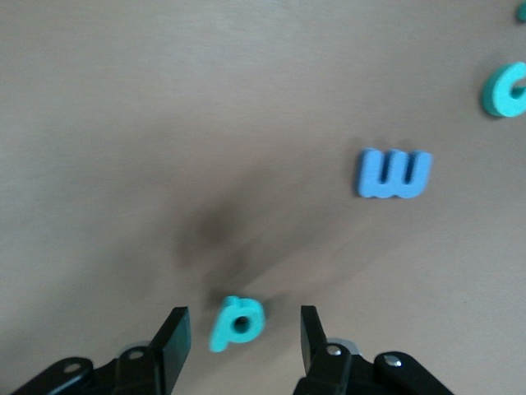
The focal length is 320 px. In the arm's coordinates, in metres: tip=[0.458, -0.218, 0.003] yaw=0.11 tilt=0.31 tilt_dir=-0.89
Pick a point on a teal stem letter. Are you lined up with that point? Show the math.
Teal stem letter: at (237, 322)
Spot straight below the gripper: (244, 314)
Gap right in the image ≈ -0.004 m
Gap up in the image ≈ -0.009 m
Image right, in the arm's axes = (cos(yaw), sin(yaw)) = (cos(0.11), sin(0.11)) = (0.994, 0.110)
Image up, in the arm's axes = (-sin(yaw), cos(yaw)) = (-0.110, 0.994)
Move = gap right · image right + gap up · image up = -0.004 · (0.994, 0.110) + (-0.009) · (-0.110, 0.994) = (-0.003, -0.009) m
New position = tip + move = (0.458, -0.218) + (-0.003, -0.009) = (0.455, -0.227) m
Distance to move = √((-0.003)² + (-0.009)²) = 0.009 m
Lined up (within 0.02 m)? 0.009 < 0.02, so yes
